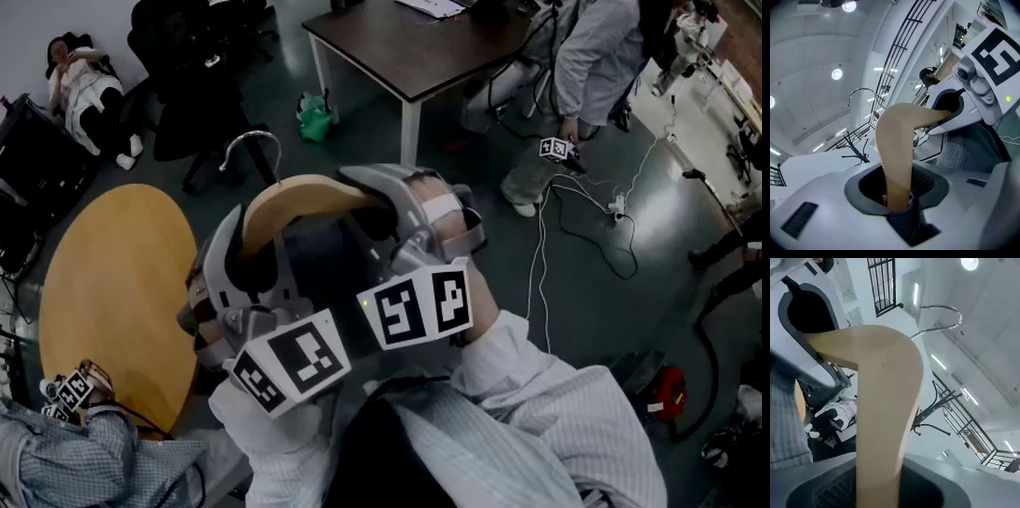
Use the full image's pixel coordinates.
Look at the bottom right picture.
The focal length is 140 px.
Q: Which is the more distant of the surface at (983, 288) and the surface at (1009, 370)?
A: The surface at (1009, 370), I'd say.
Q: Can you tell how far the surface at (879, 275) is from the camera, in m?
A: It's 3.07 m away.
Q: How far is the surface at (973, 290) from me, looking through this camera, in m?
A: Around 3.89 m.
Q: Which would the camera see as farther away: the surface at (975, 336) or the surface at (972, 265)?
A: The surface at (975, 336) sits farther back.
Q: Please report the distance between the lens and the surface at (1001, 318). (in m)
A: The camera is 3.74 m from the surface at (1001, 318).
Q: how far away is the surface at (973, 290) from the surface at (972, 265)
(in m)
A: Around 1.57 m.
